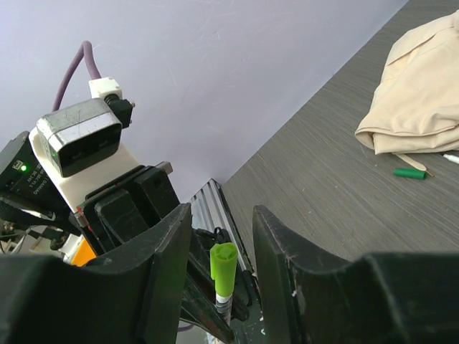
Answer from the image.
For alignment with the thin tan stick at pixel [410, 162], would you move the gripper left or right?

Right.

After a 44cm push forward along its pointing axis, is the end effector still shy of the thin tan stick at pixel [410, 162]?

No.

